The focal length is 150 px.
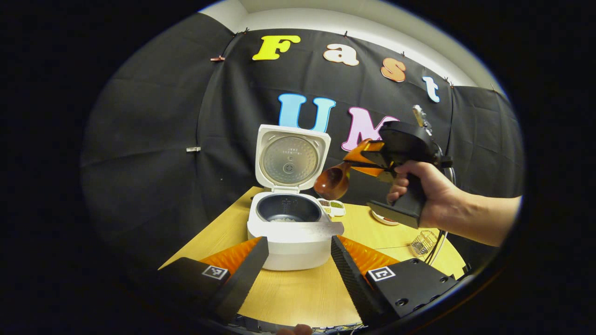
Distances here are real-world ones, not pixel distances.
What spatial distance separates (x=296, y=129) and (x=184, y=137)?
2.278 feet

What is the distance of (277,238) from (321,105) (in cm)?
76.9

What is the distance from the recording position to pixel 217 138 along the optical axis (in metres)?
0.809

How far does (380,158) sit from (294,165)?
337 millimetres

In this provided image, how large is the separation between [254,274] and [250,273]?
11 millimetres

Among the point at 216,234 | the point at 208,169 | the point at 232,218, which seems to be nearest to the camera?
the point at 216,234

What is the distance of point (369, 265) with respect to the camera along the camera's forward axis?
0.077 meters

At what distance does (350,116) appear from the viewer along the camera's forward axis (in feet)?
2.514

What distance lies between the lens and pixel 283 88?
73.4 centimetres

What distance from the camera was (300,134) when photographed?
0.452 meters

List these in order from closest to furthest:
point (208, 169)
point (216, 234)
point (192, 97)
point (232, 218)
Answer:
point (216, 234), point (232, 218), point (192, 97), point (208, 169)

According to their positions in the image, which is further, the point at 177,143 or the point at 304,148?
the point at 177,143

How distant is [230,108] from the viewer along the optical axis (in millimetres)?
766

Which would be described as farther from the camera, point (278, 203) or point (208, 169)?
point (208, 169)

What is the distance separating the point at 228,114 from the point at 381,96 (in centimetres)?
94.5

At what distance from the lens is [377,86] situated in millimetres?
688

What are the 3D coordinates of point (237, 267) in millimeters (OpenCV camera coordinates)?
(-44, 80, 80)

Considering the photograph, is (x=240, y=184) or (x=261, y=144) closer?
(x=261, y=144)

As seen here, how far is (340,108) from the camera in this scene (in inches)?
29.75

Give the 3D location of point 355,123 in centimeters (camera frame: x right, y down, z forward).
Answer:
(33.1, -30.4, 77.5)

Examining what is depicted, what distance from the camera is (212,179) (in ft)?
2.855

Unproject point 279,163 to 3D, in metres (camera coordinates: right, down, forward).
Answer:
(-0.064, -0.027, 0.500)

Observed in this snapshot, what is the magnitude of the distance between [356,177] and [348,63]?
0.840 metres
